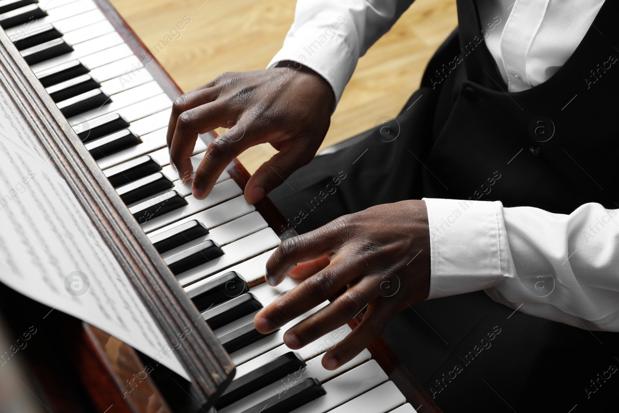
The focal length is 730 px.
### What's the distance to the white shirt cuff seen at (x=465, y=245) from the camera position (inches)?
approx. 31.6 inches

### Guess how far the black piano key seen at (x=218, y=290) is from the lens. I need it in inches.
approx. 31.1 inches

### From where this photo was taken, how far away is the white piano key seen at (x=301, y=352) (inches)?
approx. 30.2 inches

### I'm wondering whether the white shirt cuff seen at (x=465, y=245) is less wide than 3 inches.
no

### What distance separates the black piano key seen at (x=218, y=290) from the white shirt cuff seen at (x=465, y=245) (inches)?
approx. 10.8 inches

